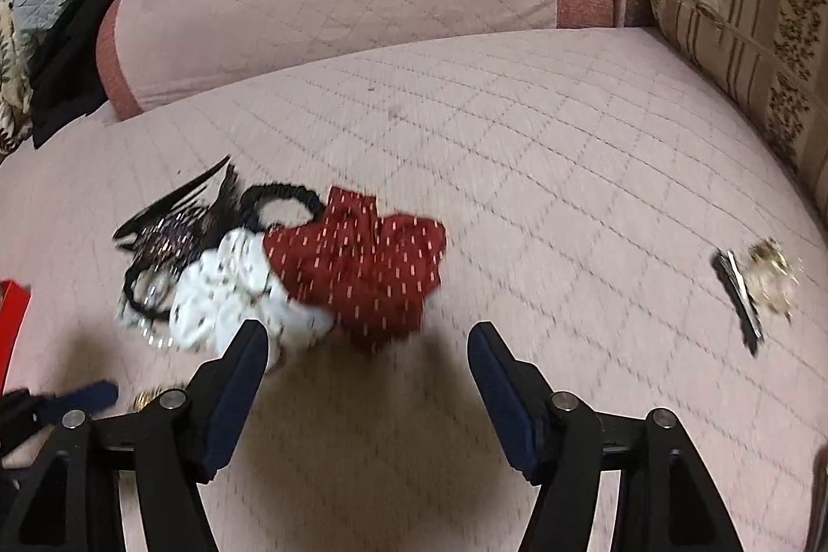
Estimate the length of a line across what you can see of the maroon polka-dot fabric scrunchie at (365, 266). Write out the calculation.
True size ≈ 7.3 cm
Edges: (279, 228), (425, 296)
Size in pixels = sqrt((425 - 279)^2 + (296 - 228)^2) = 161 px
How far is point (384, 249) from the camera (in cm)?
16.1
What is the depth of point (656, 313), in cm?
14.1
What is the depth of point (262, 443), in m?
0.152
